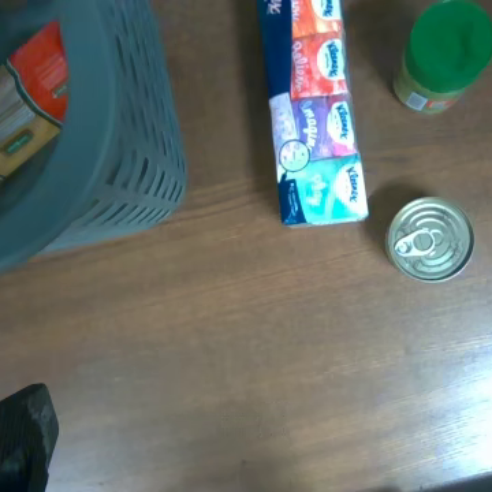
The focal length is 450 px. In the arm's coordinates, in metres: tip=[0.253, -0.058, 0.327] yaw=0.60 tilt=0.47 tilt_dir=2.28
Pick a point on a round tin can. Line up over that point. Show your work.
Round tin can: pixel (431, 238)
Where the gripper would land: (307, 294)
Gap right in the picture ~ 0.110 m
Gap up in the picture ~ 0.053 m
Picture right, in the arm's axes = (cos(yaw), sin(yaw)) = (cos(0.60), sin(0.60)) = (0.825, 0.565)
Picture up, in the arm's axes = (-sin(yaw), cos(yaw)) = (-0.565, 0.825)
Move = gap right * picture right + gap up * picture up = 0.110 * (0.825, 0.565) + 0.053 * (-0.565, 0.825) = (0.061, 0.106) m
New position = tip + move = (0.253, -0.058) + (0.061, 0.106) = (0.314, 0.048) m
Distance to move = sqrt(0.061**2 + 0.106**2) = 0.122 m
Lined up before moving (within 0.02 m)? 0.122 >= 0.02, so no
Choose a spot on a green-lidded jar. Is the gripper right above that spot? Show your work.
Green-lidded jar: pixel (451, 43)
Where the gripper would land: (307, 294)
Gap right in the picture ~ 0.114 m
Gap up in the picture ~ 0.203 m
Picture right, in the arm's axes = (cos(yaw), sin(yaw)) = (cos(0.60), sin(0.60)) = (0.825, 0.565)
Picture up, in the arm's axes = (-sin(yaw), cos(yaw)) = (-0.565, 0.825)
Move = gap right * picture right + gap up * picture up = 0.114 * (0.825, 0.565) + 0.203 * (-0.565, 0.825) = (-0.021, 0.232) m
New position = tip + move = (0.253, -0.058) + (-0.021, 0.232) = (0.232, 0.174) m
Distance to move = sqrt((-0.021)**2 + 0.232**2) = 0.233 m
Lined up (within 0.02 m)? 0.233 >= 0.02, so no
